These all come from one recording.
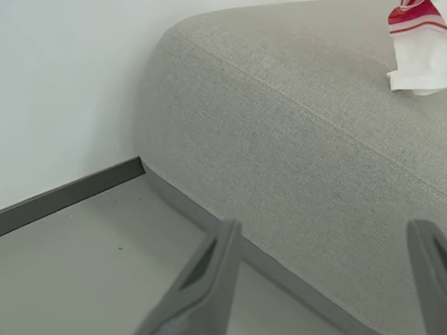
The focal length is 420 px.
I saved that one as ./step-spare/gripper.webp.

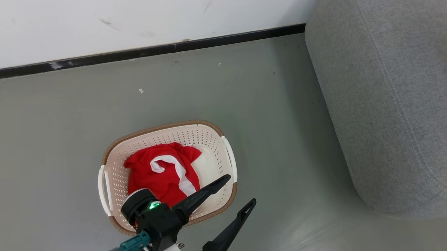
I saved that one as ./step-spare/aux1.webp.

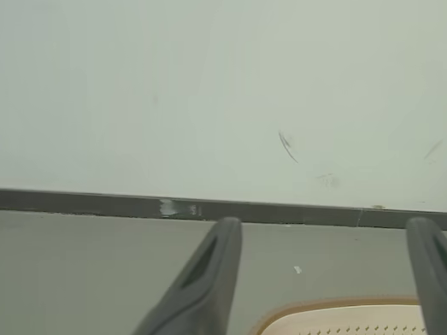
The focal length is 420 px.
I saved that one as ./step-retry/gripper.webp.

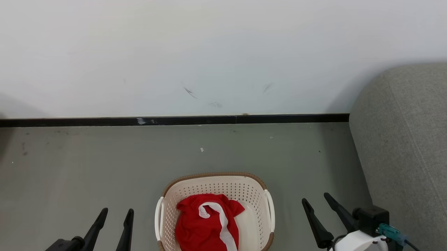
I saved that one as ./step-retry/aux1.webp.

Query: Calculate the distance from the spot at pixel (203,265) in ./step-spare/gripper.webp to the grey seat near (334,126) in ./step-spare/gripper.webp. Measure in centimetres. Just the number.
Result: 41.8
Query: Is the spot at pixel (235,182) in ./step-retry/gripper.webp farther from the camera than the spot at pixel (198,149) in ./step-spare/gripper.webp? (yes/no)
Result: Yes.
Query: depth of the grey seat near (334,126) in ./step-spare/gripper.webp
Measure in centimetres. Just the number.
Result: 48.5
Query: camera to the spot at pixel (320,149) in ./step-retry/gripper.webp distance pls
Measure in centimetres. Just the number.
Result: 68.3
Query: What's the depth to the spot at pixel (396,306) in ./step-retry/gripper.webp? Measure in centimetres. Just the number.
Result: 45.4
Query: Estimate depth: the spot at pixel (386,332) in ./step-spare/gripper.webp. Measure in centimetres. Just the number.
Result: 52.3
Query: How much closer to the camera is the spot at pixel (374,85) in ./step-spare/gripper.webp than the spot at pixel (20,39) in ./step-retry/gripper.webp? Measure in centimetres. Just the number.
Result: 11.1
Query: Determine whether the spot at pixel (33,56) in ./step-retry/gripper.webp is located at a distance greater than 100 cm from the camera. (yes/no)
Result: No.
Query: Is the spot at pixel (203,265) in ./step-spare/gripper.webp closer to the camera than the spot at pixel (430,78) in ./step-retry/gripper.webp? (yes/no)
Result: Yes.
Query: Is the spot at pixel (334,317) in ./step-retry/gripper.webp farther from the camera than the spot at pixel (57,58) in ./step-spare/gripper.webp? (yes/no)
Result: No.
